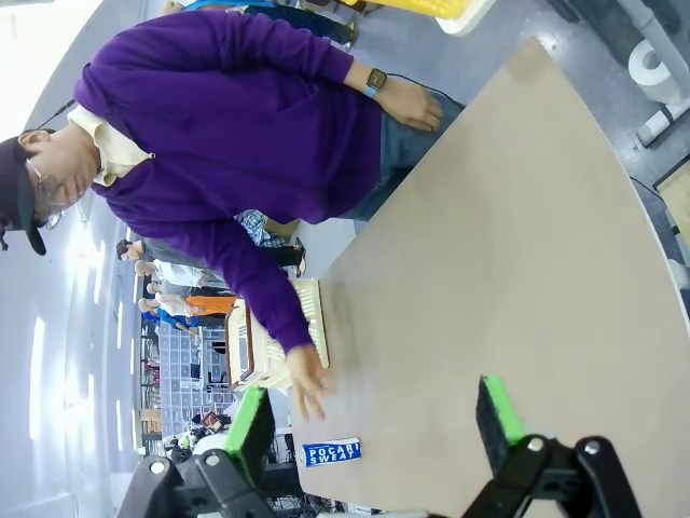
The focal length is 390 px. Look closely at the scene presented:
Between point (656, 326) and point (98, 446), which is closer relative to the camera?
point (656, 326)

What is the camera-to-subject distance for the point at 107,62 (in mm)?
476

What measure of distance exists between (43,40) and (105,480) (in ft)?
15.706

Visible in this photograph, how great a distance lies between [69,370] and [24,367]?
3.442 feet

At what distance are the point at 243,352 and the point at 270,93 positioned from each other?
0.813 metres

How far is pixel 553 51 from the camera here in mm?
1249

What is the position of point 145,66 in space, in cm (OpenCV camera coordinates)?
(-29.2, -31.5, 49.9)

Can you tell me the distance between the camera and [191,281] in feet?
11.990

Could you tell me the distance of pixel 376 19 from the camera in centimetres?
268.6

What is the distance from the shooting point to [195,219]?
2.294 ft

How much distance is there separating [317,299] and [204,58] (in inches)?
26.98

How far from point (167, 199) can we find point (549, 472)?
0.675 m

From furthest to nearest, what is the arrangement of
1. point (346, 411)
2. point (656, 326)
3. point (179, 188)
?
point (346, 411) → point (179, 188) → point (656, 326)

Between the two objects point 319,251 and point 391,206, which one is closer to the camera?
point 391,206

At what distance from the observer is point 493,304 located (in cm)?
49.0

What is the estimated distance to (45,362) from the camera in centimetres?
275.7

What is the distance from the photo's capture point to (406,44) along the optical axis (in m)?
2.281

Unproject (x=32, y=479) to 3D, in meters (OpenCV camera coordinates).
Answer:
(-2.319, 1.605, 2.028)

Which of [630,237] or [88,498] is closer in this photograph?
[630,237]

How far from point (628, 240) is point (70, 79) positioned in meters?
3.922

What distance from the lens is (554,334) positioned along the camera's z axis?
391 mm

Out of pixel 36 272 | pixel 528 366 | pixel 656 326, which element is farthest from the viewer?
pixel 36 272

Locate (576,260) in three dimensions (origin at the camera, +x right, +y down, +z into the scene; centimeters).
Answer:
(26.3, -1.1, 37.1)
